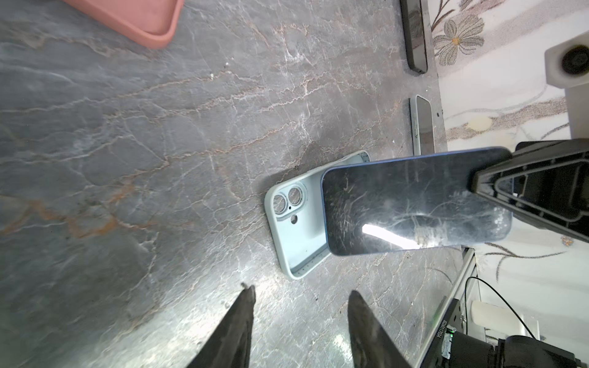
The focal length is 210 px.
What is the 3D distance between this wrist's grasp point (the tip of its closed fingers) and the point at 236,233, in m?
0.070

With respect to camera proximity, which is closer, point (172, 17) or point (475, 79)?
point (172, 17)

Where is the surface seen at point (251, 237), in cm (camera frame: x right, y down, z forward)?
(-3.7, 3.9, 15.2)

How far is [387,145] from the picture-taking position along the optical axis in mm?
299

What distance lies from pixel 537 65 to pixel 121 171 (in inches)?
28.16

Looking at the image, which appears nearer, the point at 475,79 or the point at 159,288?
the point at 159,288

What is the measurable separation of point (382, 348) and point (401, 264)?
27.6 centimetres

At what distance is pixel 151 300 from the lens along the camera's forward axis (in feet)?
0.368

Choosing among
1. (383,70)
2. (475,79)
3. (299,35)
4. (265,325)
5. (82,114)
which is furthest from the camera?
(475,79)

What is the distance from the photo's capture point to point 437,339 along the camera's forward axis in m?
0.345

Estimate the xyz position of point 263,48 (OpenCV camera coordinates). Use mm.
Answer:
(-32, -104, 171)

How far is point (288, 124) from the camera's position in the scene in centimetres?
18.2

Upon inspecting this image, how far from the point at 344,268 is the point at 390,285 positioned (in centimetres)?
10.2

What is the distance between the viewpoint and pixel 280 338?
0.162 meters

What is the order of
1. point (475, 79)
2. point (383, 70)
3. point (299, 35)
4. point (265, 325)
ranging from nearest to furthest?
point (265, 325), point (299, 35), point (383, 70), point (475, 79)

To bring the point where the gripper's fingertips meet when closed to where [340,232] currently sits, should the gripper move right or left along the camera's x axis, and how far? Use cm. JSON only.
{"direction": "right", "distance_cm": 3.3}

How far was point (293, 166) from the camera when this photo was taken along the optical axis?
0.183 meters

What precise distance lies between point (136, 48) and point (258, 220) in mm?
122

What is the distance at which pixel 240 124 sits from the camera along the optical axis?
0.501 feet

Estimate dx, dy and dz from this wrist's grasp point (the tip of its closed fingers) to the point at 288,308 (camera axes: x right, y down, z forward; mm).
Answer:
(-10, 47, 75)

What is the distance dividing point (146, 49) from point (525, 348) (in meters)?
0.541

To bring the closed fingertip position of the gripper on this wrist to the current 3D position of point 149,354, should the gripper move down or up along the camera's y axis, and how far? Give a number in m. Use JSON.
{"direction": "down", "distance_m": 0.036}

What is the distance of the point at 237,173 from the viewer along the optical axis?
0.489 feet

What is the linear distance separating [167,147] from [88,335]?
9.2cm

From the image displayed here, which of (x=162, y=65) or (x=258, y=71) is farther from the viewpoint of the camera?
(x=258, y=71)

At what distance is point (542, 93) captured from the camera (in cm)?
43.7

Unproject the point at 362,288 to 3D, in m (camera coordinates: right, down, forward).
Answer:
(0.070, 0.115, 0.235)
